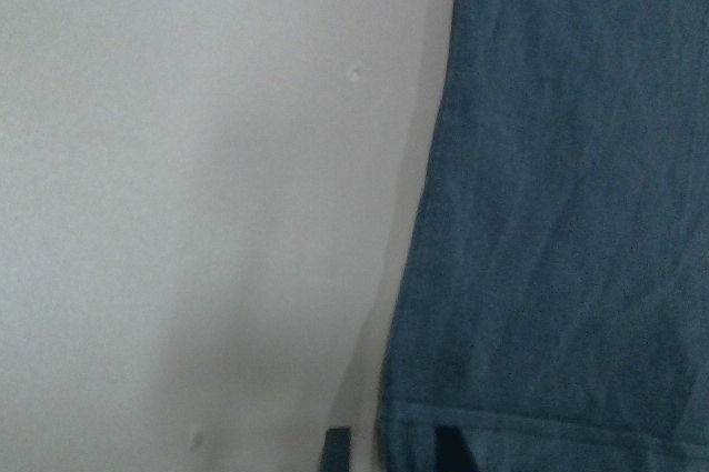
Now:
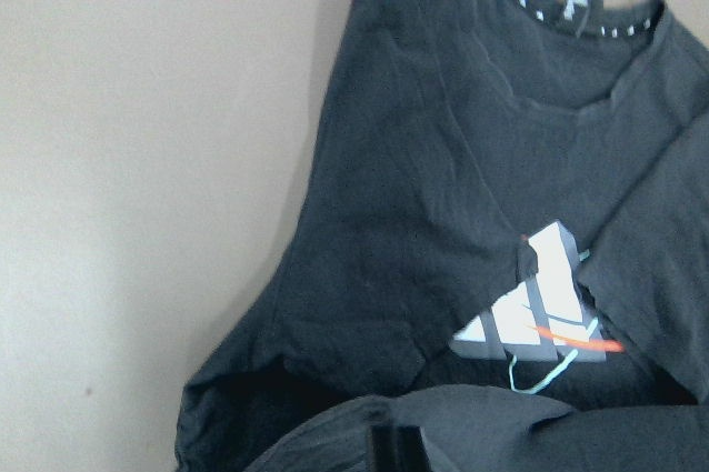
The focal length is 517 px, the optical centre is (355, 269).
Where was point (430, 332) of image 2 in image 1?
out of view
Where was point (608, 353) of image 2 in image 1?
out of view
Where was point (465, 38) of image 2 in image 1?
out of view
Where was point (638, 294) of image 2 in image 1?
out of view
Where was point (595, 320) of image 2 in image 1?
out of view
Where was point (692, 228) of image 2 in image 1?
out of view
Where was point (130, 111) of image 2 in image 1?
out of view
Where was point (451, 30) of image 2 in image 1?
out of view
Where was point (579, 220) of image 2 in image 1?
out of view
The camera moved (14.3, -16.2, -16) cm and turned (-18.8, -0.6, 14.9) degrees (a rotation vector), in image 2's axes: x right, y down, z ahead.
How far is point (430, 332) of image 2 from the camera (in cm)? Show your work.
In image 1: out of view, so can't triangulate
Depth by eye ≈ 32.9 cm
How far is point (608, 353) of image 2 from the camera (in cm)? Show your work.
In image 1: out of view, so can't triangulate
Depth by eye ≈ 36.6 cm
